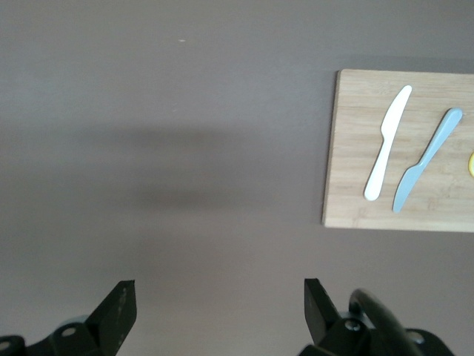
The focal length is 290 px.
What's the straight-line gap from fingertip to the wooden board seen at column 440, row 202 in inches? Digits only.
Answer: 17.1
